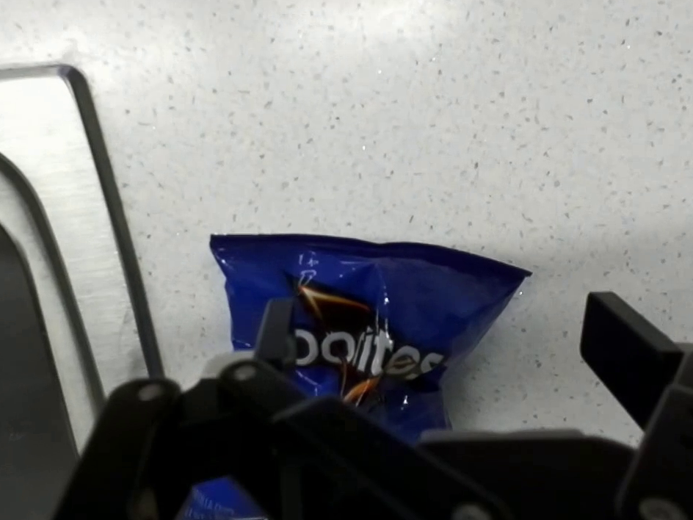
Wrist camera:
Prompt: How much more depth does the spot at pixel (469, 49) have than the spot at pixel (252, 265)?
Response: 3.9 cm

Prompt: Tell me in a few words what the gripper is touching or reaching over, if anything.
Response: a blue Doritos bag

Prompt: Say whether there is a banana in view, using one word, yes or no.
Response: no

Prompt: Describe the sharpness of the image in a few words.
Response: slightly soft

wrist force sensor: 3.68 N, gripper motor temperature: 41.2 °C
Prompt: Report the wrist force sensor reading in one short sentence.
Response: The wrist force sensor reads 3.68 N.

